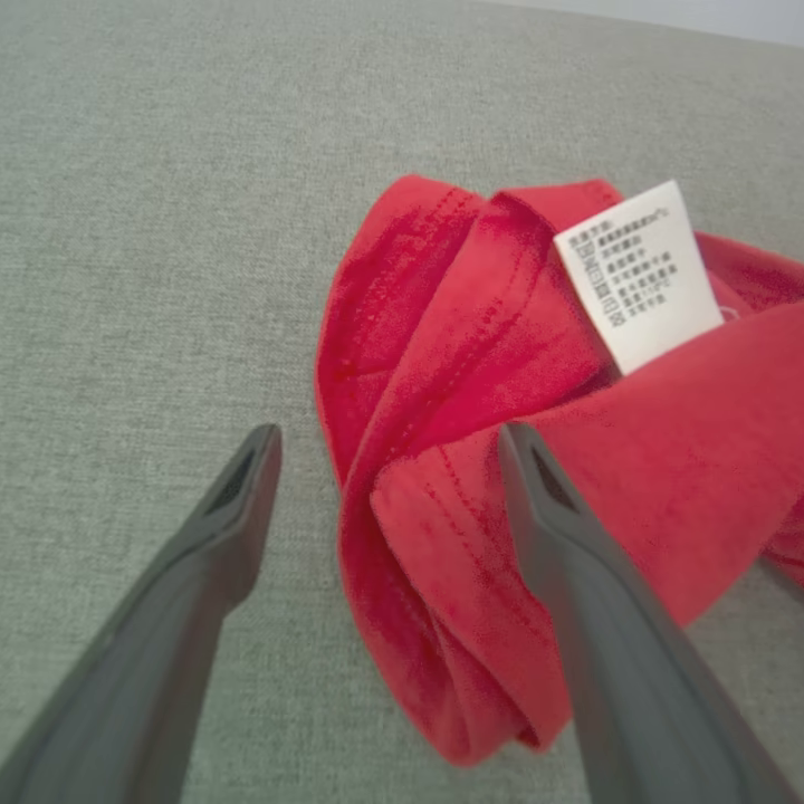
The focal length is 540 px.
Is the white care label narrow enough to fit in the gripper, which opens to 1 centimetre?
No
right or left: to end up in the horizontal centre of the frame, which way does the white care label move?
Left
